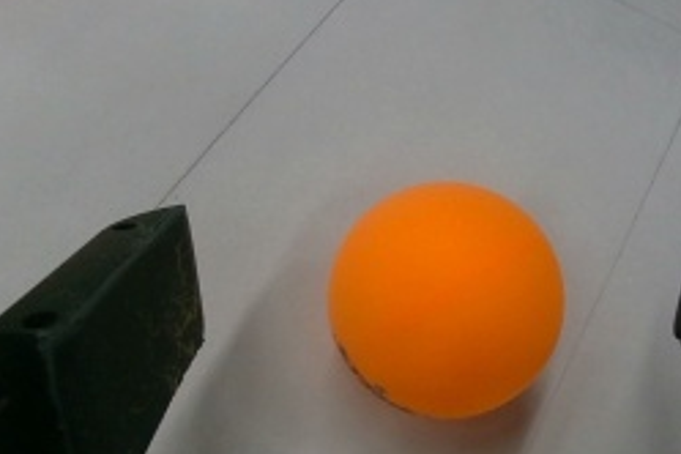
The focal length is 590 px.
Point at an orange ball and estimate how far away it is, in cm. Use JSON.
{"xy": [447, 299], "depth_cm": 8.5}
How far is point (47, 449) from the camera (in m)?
0.064
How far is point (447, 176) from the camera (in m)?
0.136
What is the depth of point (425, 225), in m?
0.088
